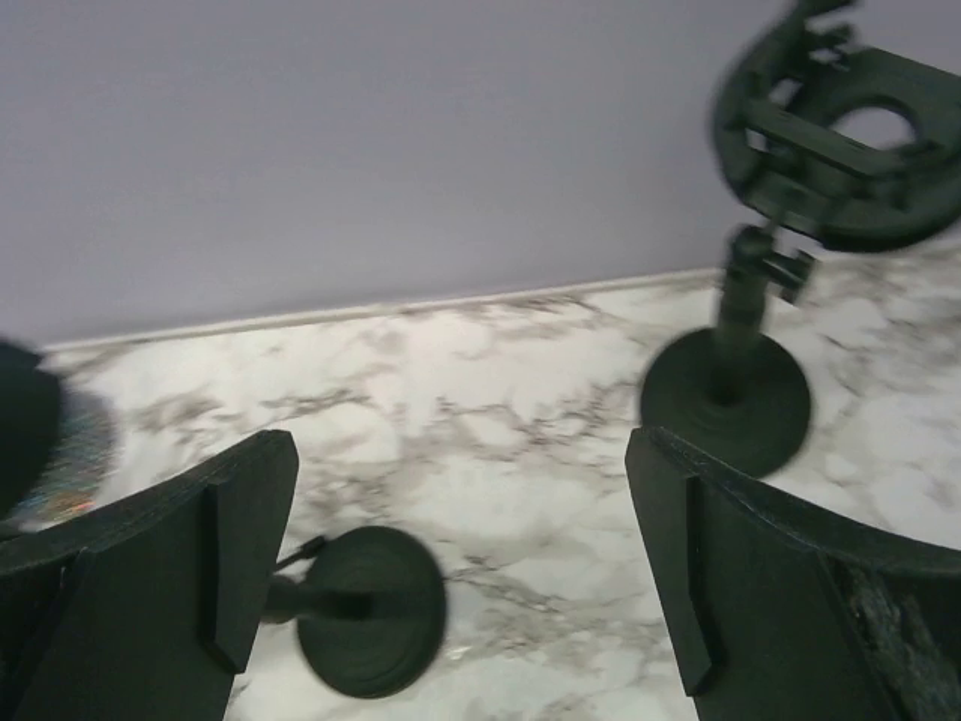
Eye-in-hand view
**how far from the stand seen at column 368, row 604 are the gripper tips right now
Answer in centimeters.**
Roughly 28.5 centimeters.

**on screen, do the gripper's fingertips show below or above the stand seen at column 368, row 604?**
Above.

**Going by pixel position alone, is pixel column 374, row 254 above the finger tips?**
Yes.

